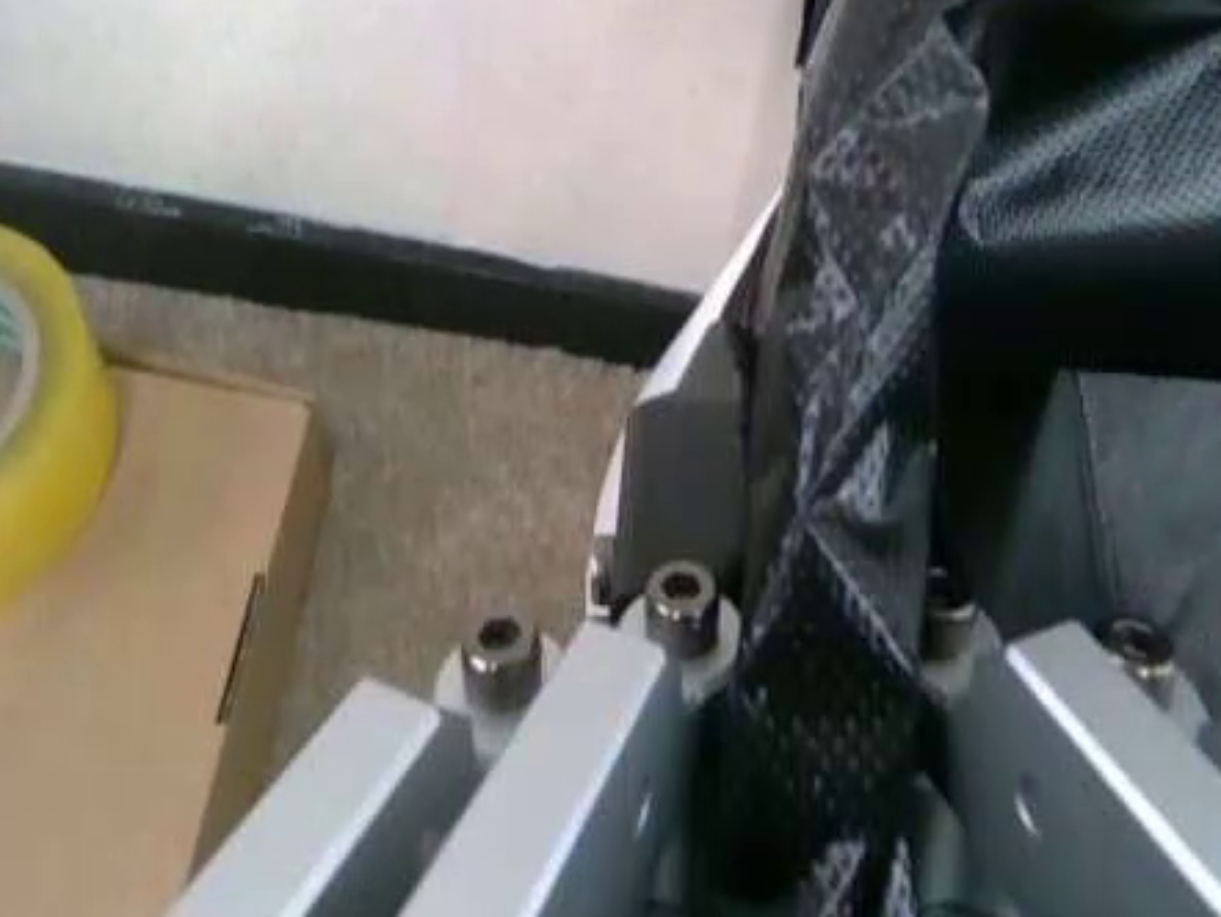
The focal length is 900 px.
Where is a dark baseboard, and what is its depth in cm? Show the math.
Position in the image: (175, 241)
Endpoints: (233, 294), (246, 210)
Apparent size = √((246 − 233)² + (294 − 210)²) = 85 px
True size ≈ 4.3 cm
Depth = focal length × true size / apparent size = 900 × 4.3 / 85 = 45.5 cm
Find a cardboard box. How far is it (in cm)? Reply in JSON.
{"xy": [23, 774], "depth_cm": 32.2}
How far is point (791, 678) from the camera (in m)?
0.086
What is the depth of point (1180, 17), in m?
0.108
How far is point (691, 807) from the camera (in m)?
0.092
